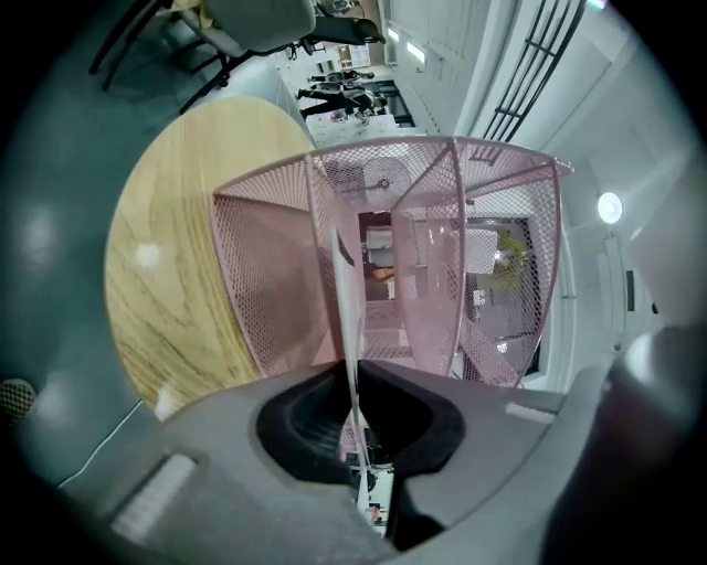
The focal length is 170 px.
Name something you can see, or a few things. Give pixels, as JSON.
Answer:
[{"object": "notebook", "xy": [348, 319]}, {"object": "organizer", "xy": [265, 275]}]

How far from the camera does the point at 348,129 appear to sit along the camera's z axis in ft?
9.08

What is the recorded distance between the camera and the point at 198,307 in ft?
0.33

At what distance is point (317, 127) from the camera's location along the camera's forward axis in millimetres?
2878
